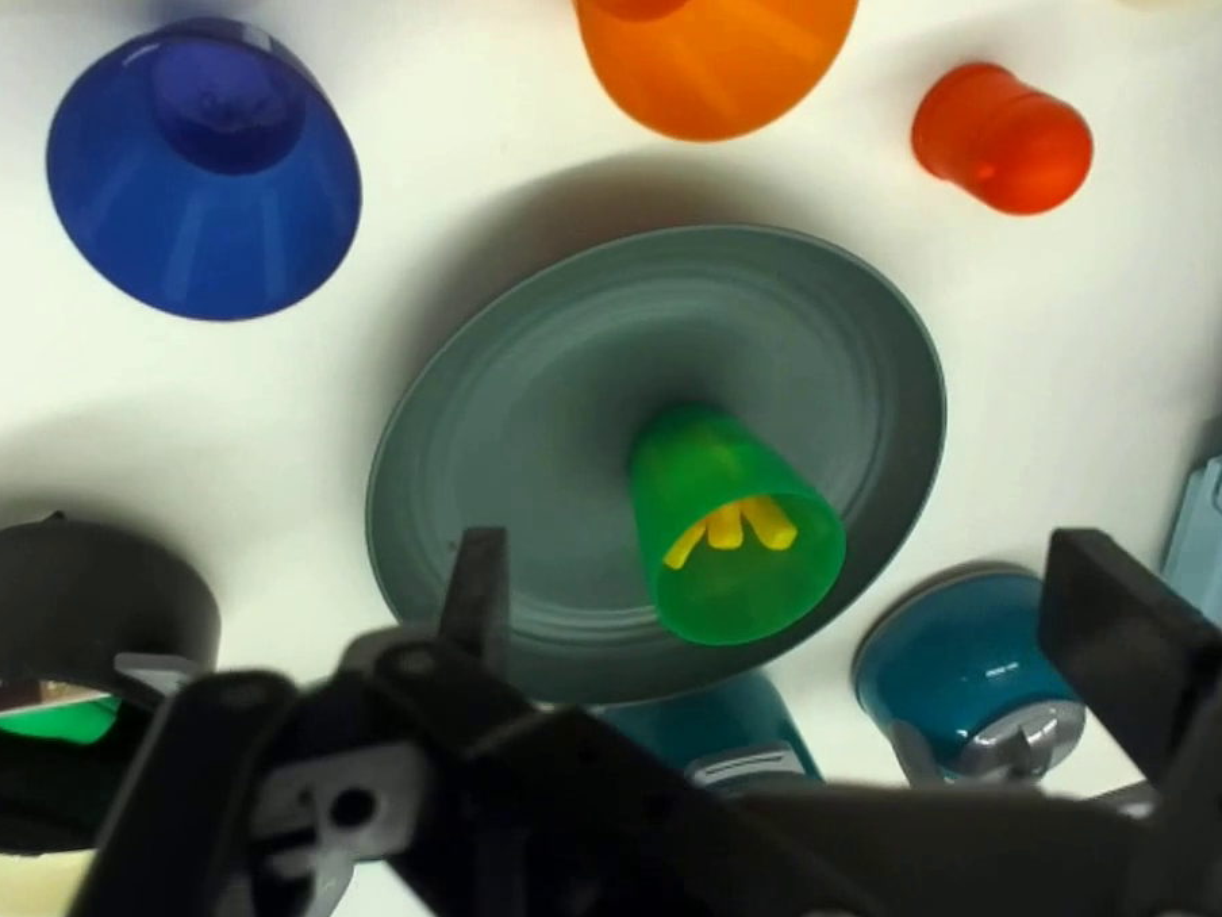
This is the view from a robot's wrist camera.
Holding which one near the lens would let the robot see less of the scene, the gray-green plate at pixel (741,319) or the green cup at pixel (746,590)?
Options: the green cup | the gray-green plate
the gray-green plate
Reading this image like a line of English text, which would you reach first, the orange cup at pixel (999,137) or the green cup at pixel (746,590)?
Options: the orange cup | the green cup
the green cup
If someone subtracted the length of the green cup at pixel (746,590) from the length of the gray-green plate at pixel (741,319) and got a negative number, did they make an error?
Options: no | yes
yes
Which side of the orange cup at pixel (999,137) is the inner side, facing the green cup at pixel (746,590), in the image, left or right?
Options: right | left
left
